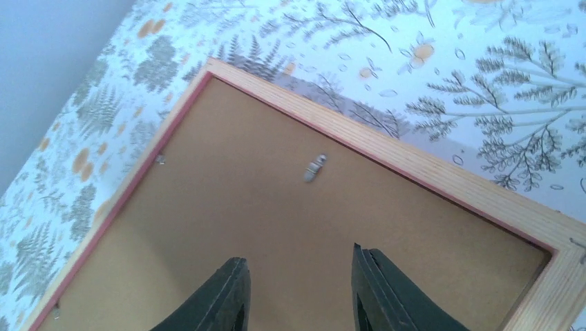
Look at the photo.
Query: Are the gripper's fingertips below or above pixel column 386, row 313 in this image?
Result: The gripper's fingertips appear above pixel column 386, row 313 in the image.
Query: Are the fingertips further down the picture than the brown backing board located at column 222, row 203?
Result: Yes.
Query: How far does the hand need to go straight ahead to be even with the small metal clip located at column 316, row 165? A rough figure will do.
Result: 5 in or so.
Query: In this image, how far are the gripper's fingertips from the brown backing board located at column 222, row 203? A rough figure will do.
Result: My estimate: 6 in.
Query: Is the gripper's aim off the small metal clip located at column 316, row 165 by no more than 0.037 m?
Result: yes
